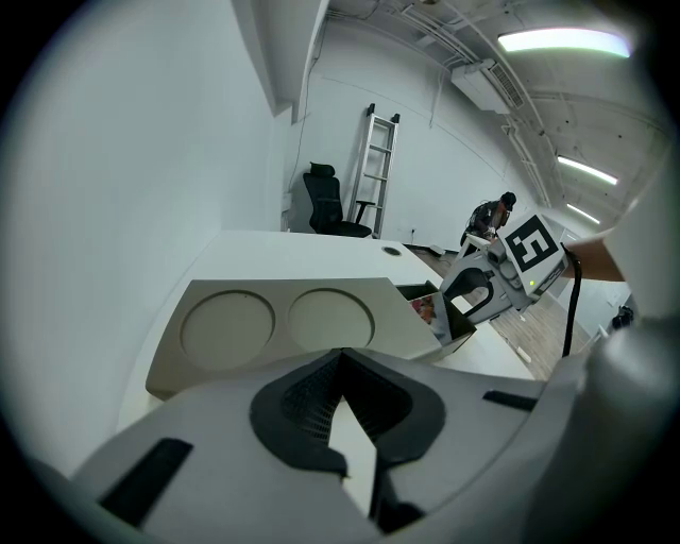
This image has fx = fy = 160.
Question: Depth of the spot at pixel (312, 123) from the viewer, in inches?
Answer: about 57 inches

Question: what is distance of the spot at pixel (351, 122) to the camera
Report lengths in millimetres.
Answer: about 1533 millimetres

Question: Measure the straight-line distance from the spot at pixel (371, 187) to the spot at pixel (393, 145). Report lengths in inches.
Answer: about 25 inches

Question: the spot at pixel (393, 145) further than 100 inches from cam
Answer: nope

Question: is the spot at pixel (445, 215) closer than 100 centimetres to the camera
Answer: nope

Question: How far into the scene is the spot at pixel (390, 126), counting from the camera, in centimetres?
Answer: about 161 centimetres

